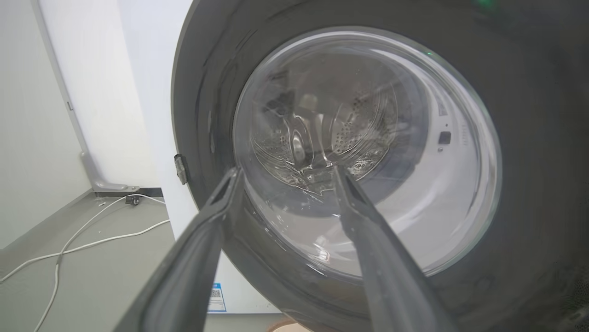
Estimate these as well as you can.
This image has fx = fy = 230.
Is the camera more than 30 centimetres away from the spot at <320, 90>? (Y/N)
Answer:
Y
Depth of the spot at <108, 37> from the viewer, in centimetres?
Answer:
80.0 centimetres
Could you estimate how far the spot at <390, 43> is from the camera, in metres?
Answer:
0.296 metres
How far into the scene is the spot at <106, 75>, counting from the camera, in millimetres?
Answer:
859 millimetres
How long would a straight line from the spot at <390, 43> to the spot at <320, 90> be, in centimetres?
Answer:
12.1 centimetres
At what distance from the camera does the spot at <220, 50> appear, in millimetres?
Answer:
295 millimetres
